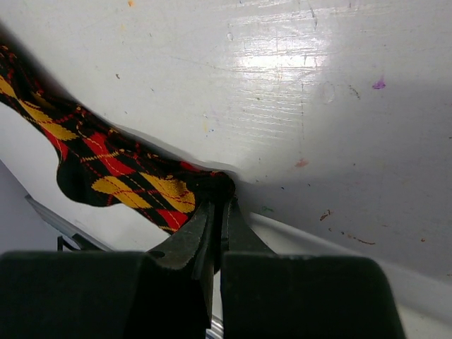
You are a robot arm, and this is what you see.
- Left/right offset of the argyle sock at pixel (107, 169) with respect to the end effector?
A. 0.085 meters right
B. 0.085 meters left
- B
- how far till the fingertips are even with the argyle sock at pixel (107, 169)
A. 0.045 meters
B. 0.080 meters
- A
